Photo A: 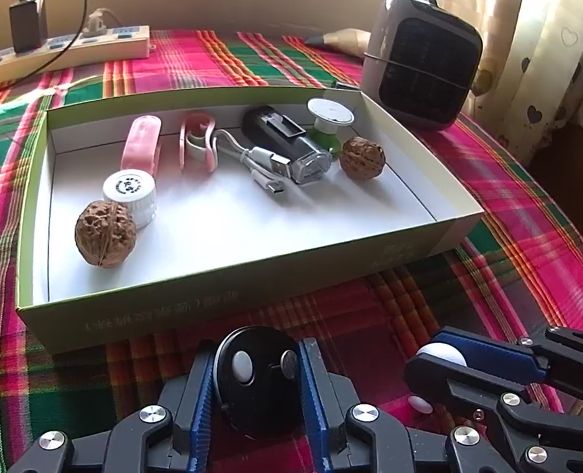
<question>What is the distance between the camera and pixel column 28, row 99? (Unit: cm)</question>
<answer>Roughly 23.0 centimeters.</answer>
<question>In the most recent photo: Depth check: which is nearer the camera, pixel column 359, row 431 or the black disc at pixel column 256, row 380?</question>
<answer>Pixel column 359, row 431.</answer>
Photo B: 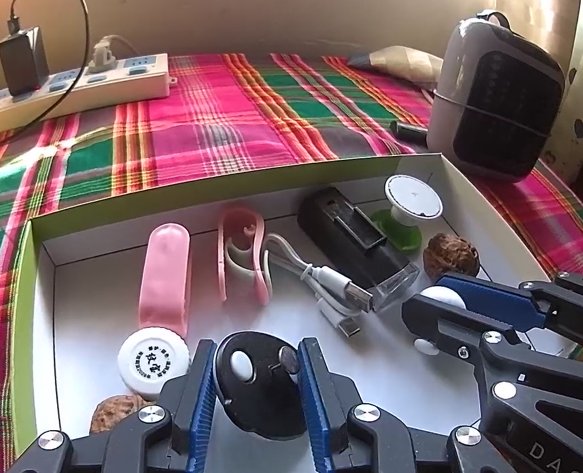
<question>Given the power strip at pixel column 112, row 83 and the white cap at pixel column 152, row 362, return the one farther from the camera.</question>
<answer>The power strip.</answer>
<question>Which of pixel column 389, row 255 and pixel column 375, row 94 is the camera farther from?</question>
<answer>Pixel column 375, row 94.</answer>
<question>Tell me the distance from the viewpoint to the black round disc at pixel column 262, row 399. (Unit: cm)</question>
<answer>Roughly 9.8 centimeters.</answer>
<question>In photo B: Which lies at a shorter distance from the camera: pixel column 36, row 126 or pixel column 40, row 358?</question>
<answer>Pixel column 40, row 358.</answer>
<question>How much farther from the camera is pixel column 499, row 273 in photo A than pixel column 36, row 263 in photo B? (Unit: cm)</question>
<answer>9.1 centimeters.</answer>
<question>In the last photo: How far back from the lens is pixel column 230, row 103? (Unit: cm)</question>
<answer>Roughly 28.9 centimeters.</answer>
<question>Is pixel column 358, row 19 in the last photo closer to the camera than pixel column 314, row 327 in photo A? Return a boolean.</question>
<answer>False</answer>
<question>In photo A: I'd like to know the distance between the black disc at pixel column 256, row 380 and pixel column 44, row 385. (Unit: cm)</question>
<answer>Roughly 8.5 centimeters.</answer>
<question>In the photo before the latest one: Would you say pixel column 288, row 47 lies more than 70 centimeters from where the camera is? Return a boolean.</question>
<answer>False</answer>
